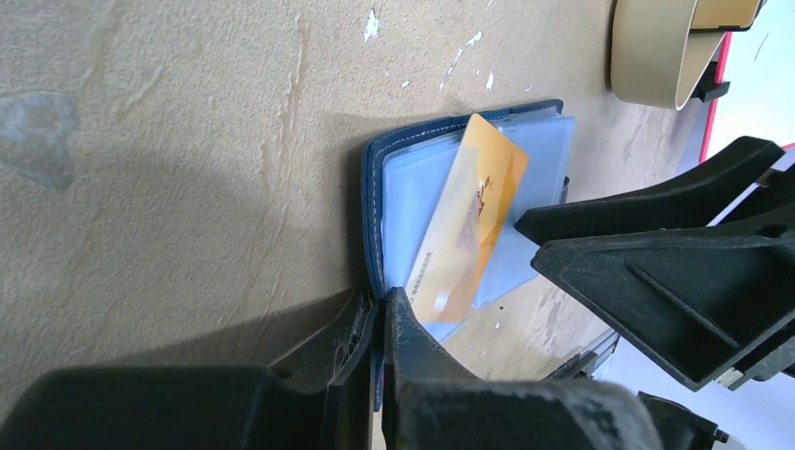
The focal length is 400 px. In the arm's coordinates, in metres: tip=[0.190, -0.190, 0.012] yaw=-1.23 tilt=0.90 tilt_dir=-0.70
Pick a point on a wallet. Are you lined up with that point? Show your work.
Wallet: pixel (410, 155)
Where the gripper would land if it went straight down: (365, 287)
Error right in the picture ≈ 0.010 m
Error up in the picture ≈ 0.052 m
Picture right, in the arm's axes = (cos(yaw), sin(yaw)) = (cos(-1.23), sin(-1.23)) = (0.334, -0.942)
Picture up, in the arm's axes = (-sin(yaw), cos(yaw)) = (0.942, 0.334)
Move = error right * picture right + error up * picture up = 0.010 * (0.334, -0.942) + 0.052 * (0.942, 0.334) = (0.052, 0.008) m
New position = tip + move = (0.190, -0.190) + (0.052, 0.008) = (0.242, -0.182) m
Distance to move = sqrt(0.052^2 + 0.008^2) = 0.053 m
Lined up (within 0.02 m)? 0.053 >= 0.02, so no
